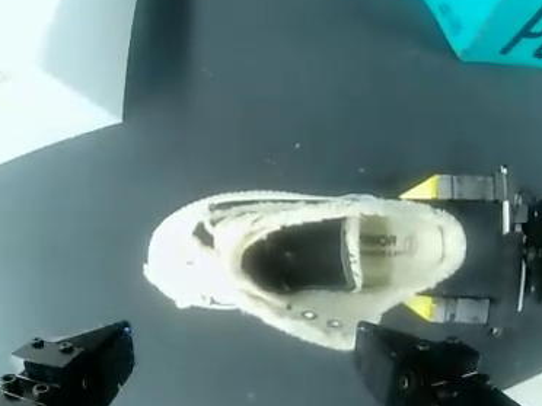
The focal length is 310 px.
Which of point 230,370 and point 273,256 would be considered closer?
point 273,256

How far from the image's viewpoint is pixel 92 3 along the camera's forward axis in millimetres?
234

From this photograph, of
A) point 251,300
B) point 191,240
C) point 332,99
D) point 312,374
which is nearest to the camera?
point 251,300

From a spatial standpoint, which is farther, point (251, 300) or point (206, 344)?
point (206, 344)

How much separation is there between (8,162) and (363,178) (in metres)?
0.467

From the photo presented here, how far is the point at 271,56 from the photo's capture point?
0.302 meters

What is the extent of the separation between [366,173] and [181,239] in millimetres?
174

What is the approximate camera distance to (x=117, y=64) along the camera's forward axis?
0.296 metres

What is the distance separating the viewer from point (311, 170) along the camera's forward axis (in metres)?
0.282

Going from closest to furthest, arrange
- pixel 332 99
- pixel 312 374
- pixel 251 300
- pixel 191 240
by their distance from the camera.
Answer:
pixel 251 300
pixel 191 240
pixel 312 374
pixel 332 99

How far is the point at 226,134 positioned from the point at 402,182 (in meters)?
0.175

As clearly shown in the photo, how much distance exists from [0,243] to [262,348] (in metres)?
0.388

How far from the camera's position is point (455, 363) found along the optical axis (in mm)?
63

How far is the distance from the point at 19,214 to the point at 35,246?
2.25 inches

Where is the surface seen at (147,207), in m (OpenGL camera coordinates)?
(-0.123, -0.004, -0.292)

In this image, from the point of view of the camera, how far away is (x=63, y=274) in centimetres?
29.4

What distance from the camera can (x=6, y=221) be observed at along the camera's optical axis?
31.2 cm

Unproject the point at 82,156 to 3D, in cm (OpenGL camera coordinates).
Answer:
(-21.8, 5.8, -30.9)

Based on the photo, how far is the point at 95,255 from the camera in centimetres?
29.2

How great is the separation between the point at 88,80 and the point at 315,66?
228 millimetres

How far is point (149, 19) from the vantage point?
1.072 ft

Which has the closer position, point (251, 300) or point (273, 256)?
point (251, 300)

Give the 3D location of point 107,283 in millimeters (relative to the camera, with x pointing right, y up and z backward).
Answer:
(-174, -84, -287)
